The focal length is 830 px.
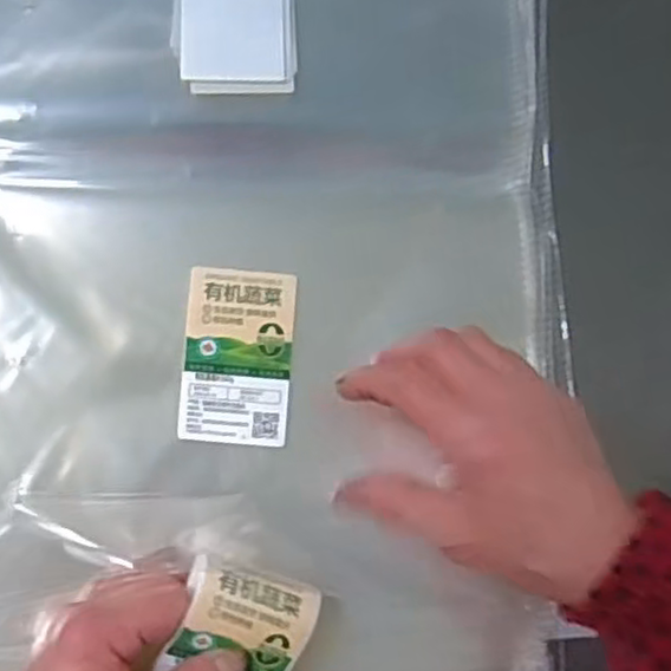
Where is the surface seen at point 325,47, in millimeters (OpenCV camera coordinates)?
(-8, -155, 456)

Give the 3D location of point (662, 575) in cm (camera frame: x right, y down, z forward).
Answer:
(11.7, 8.9, 32.4)

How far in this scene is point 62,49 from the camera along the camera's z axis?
43.2 cm

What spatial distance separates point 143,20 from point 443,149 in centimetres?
17.6

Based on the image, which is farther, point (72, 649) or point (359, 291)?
point (359, 291)

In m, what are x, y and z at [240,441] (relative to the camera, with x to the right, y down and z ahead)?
(-0.050, 0.054, 0.420)

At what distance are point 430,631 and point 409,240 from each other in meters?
0.20

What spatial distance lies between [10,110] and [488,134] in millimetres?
253

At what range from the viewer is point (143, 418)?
0.42 meters

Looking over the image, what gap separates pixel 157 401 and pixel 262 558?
0.318ft

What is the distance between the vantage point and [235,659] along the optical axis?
35.6cm

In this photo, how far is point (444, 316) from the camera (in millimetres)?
448

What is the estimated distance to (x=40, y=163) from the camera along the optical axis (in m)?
0.42

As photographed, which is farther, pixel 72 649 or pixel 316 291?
pixel 316 291

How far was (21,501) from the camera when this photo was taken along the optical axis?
1.284 ft

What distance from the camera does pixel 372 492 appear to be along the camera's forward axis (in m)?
0.38

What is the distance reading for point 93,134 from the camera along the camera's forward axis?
429 mm

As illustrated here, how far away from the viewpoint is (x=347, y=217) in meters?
0.45

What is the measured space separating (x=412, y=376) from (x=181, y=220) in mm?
157

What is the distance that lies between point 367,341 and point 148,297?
0.387 feet
